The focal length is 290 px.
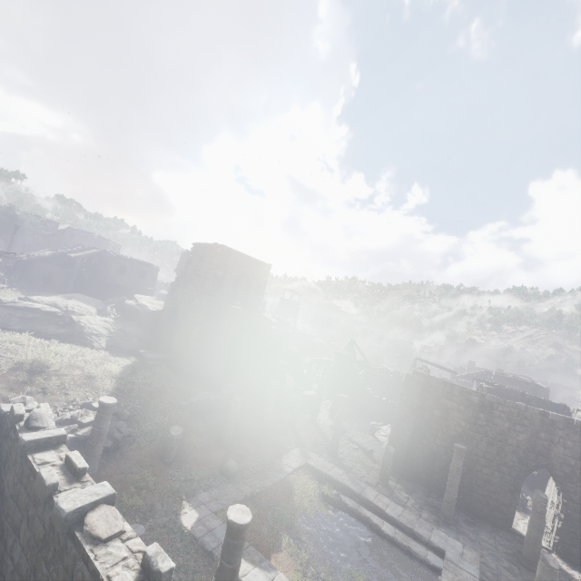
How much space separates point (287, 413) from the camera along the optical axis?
24203 millimetres

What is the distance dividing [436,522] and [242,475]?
1038cm

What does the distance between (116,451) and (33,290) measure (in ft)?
81.5

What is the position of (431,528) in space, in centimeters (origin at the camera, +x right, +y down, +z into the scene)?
(676, 1141, 1391)

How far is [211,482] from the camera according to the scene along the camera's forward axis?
42.8 ft

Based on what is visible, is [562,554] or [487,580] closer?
[487,580]

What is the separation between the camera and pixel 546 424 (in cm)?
1616

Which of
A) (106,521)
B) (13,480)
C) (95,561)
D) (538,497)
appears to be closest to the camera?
(95,561)

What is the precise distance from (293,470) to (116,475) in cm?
876

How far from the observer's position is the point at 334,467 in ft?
56.3

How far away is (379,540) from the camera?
1304cm

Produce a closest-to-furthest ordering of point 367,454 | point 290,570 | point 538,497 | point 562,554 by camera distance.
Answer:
point 290,570 < point 538,497 < point 562,554 < point 367,454

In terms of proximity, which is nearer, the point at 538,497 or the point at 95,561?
the point at 95,561

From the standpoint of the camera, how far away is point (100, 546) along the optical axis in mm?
4453

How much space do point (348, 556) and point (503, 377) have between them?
4361 centimetres

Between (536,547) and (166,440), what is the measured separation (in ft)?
57.8

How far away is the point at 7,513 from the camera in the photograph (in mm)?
6043

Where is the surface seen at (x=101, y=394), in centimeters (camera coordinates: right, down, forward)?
(-988, 542, 1516)

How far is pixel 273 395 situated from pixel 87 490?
14.2 m

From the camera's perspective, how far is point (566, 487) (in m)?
15.2

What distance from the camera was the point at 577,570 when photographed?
14039 millimetres

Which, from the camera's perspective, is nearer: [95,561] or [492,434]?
[95,561]

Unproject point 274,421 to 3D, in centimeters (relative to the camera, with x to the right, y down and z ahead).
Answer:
(-115, 952, 2108)
